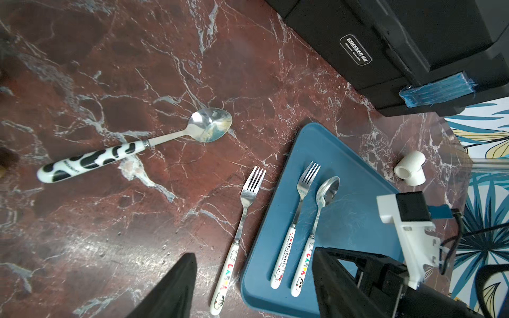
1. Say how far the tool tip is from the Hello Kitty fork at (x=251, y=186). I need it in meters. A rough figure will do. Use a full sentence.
The separation between the fingertips and the Hello Kitty fork at (x=251, y=186) measures 0.15 m.
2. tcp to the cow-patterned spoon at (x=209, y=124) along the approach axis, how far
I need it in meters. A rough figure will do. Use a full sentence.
Moving straight along its axis, the tool tip reaches the level of the cow-patterned spoon at (x=209, y=124) after 0.13 m.
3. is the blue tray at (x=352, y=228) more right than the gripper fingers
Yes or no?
yes
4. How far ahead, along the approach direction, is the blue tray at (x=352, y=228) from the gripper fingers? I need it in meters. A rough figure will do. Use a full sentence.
The fingertips would draw even with the blue tray at (x=352, y=228) after a forward move of 0.18 m.
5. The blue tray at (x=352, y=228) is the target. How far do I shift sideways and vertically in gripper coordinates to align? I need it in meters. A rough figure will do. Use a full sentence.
Aligning the claw with the blue tray at (x=352, y=228) in the tool frame takes 0.18 m right and 0.17 m down.
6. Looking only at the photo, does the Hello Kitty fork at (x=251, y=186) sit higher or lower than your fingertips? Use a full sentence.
In the photo, the Hello Kitty fork at (x=251, y=186) appears higher than the fingertips.
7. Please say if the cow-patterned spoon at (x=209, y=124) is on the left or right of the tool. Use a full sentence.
The cow-patterned spoon at (x=209, y=124) is positioned to the gripper's left.
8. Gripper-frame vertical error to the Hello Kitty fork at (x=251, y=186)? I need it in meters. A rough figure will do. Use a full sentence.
The gripper's vertical error to the Hello Kitty fork at (x=251, y=186), expressed in its own frame, is 0.06 m down.
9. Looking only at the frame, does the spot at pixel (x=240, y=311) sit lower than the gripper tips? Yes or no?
Yes.
